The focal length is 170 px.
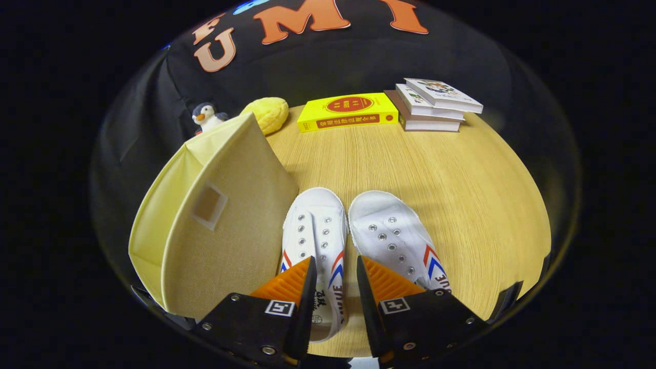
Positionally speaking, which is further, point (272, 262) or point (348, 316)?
point (272, 262)

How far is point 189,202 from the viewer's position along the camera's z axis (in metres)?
0.09

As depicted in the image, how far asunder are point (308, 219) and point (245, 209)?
0.255ft

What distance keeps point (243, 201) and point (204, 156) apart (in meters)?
0.18

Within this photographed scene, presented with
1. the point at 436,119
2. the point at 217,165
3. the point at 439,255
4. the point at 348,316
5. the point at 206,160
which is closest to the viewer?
the point at 217,165

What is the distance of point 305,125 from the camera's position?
406 mm

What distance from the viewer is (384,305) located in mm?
63

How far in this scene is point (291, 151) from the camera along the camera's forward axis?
0.38 meters

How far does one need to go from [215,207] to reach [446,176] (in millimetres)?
340

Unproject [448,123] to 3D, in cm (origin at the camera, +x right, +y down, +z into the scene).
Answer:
(29.0, -19.7, 31.7)

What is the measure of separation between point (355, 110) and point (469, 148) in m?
0.30

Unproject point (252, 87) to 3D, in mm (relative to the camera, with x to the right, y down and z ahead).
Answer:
(-377, -556, 575)

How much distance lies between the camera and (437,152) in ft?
0.97

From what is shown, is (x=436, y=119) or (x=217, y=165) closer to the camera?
(x=217, y=165)

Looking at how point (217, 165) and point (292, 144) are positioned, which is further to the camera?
point (292, 144)

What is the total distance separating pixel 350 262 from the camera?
19.5cm

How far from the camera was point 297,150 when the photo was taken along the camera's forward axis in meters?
0.37

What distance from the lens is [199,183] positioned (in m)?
0.10

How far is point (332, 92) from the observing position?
0.59m

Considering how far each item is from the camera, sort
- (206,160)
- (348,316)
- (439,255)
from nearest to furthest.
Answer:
(348,316), (439,255), (206,160)

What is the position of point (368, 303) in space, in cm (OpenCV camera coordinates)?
(2.1, 7.5, 7.6)

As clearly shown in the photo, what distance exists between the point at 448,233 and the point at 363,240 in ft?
0.43

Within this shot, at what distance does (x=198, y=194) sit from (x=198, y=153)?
0.674 feet
